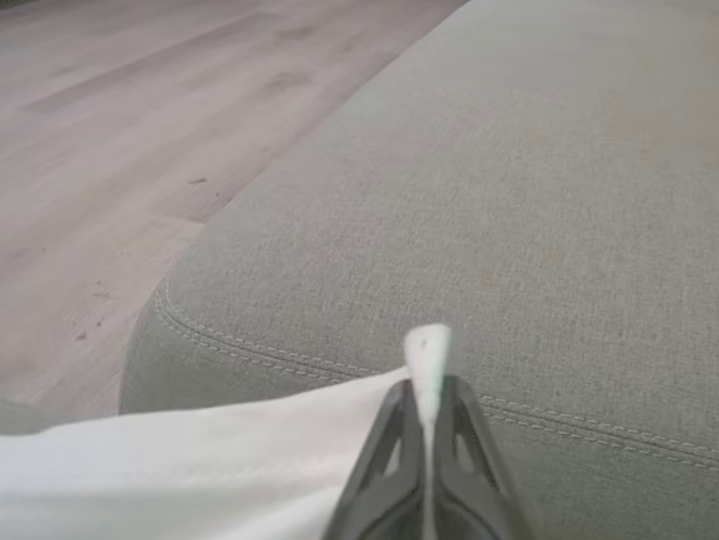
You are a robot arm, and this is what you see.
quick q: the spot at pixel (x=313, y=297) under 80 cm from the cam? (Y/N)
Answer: Y
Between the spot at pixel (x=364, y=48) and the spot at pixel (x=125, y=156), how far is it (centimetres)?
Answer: about 103.6 cm
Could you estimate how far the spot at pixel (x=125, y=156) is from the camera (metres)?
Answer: about 1.349 m
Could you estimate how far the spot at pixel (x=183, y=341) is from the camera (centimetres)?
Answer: about 35.0 cm
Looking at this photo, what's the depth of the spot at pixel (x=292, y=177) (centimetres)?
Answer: about 47.6 cm
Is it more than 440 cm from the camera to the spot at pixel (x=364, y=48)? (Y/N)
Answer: N
